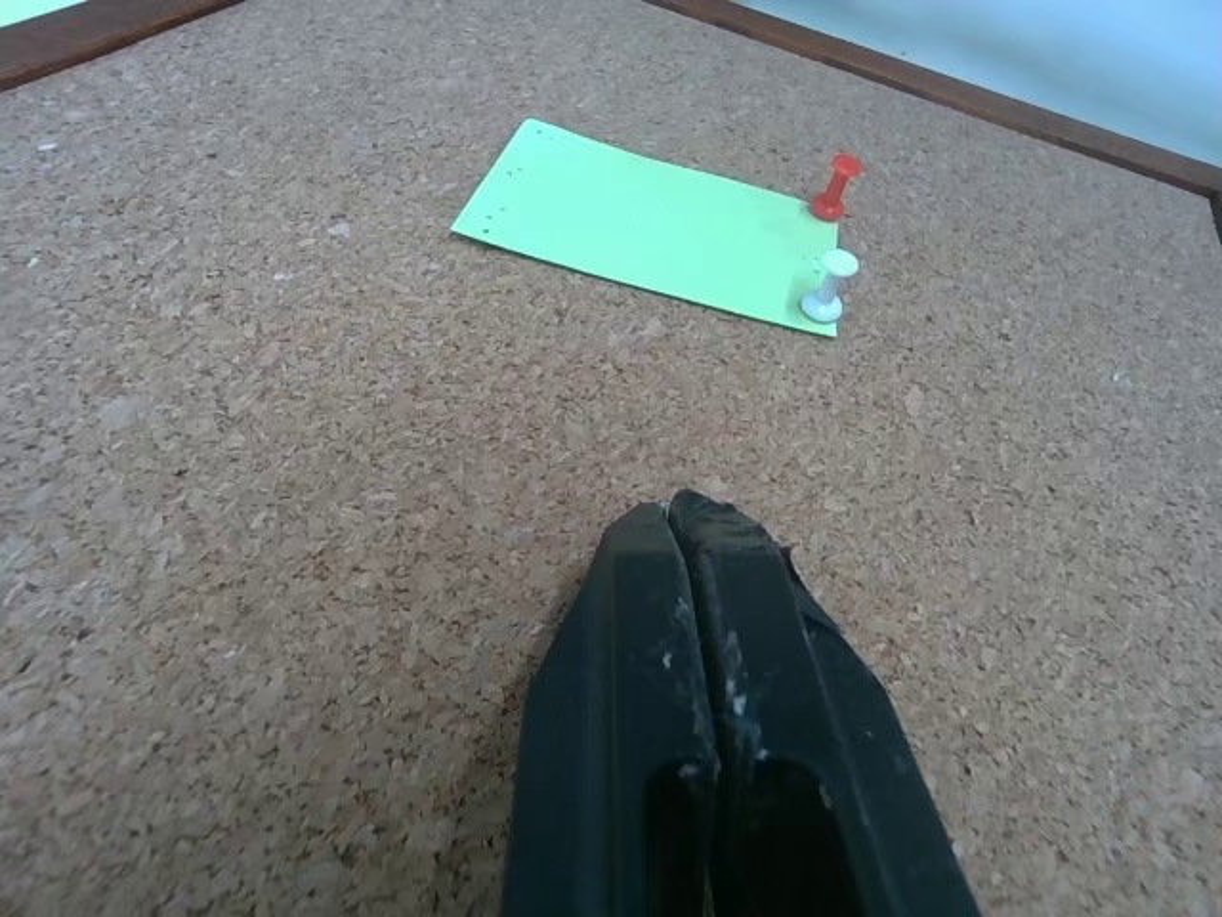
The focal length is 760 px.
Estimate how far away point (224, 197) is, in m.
0.14
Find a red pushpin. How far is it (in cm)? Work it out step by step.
Location: (846, 167)
Endpoints: (822, 217), (852, 158)
Apparent span = sqrt((852 - 822)^2 + (217 - 158)^2) = 66 px
Actual span: about 1.4 cm
Depth = focal length * actual span / apparent span = 760 * 1.4 / 66 = 16.1 cm
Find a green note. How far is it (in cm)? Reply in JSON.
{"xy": [575, 201], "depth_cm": 15.9}
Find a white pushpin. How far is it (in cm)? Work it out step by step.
Location: (821, 304)
Endpoints: (815, 319), (848, 252)
Apparent span = sqrt((848 - 815)^2 + (319 - 252)^2) = 75 px
Actual span: about 1.4 cm
Depth = focal length * actual span / apparent span = 760 * 1.4 / 75 = 14.2 cm
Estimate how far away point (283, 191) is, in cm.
14.5
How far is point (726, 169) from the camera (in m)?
0.18
